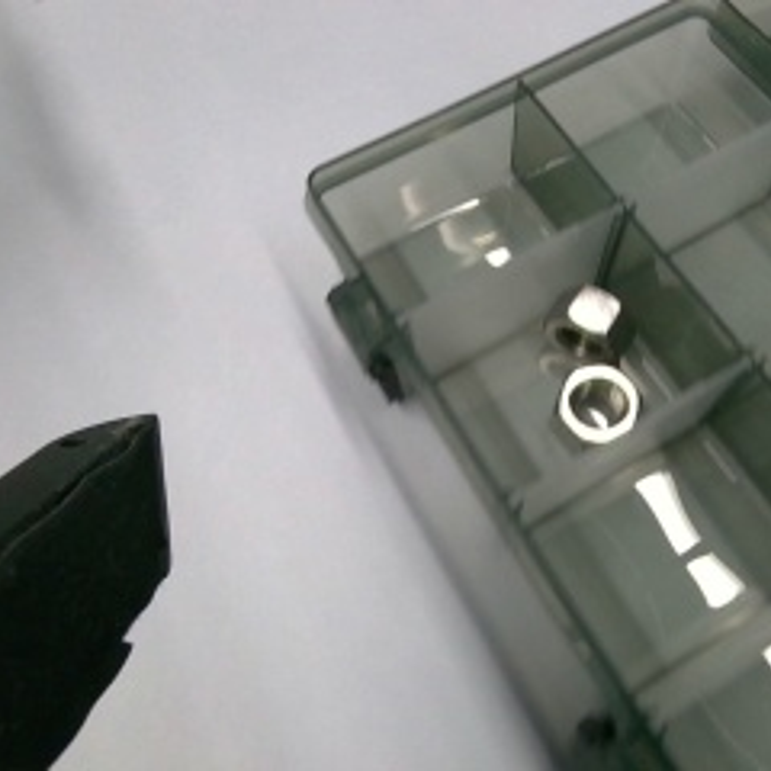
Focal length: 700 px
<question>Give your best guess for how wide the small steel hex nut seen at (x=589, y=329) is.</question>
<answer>2.1 centimeters.</answer>
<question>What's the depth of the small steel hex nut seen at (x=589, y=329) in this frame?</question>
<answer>18.0 centimeters.</answer>
